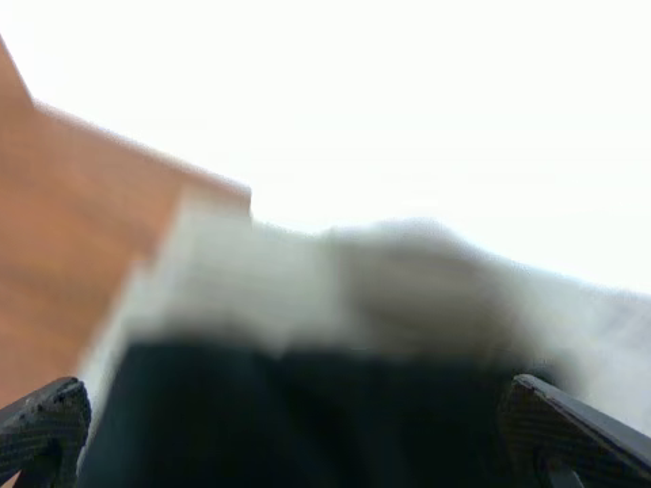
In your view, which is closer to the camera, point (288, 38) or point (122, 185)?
point (288, 38)

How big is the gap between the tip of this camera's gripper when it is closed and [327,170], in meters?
0.19

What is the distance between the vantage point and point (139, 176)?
0.31 metres

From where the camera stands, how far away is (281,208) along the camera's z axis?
29.7 cm

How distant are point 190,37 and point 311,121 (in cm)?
8.3

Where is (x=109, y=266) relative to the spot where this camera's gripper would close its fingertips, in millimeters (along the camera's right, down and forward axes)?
(-126, -20, 167)

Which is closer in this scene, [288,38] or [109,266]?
[288,38]

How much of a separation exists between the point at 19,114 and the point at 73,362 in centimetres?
23.1

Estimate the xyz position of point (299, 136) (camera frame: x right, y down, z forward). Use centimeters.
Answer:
(-1.6, -6.4, 26.0)

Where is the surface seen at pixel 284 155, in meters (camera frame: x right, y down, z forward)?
(-0.027, -0.056, 0.278)

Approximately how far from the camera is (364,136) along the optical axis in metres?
0.24

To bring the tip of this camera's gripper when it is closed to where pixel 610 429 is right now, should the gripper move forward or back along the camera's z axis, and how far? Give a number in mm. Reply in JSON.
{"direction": "back", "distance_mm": 25}

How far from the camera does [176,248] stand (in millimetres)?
226

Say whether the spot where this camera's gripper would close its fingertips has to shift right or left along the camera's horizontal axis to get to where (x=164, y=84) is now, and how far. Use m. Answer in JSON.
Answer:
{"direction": "left", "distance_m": 0.097}

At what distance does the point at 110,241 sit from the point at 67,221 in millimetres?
36

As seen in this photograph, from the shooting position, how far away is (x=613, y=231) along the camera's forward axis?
8.66 inches

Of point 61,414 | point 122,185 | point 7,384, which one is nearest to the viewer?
point 61,414

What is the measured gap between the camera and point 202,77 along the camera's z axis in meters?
0.26

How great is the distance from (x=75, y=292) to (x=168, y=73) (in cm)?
14.5

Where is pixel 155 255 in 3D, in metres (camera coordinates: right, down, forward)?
(-0.107, 0.007, 0.269)

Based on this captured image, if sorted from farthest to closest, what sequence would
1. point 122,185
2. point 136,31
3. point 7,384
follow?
point 122,185 → point 136,31 → point 7,384

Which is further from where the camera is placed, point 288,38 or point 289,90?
point 289,90

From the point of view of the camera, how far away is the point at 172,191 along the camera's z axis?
0.30 meters

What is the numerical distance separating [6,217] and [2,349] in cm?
9.8

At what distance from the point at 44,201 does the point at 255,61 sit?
17.7cm

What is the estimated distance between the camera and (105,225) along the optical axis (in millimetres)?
280

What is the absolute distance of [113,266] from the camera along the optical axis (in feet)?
0.86
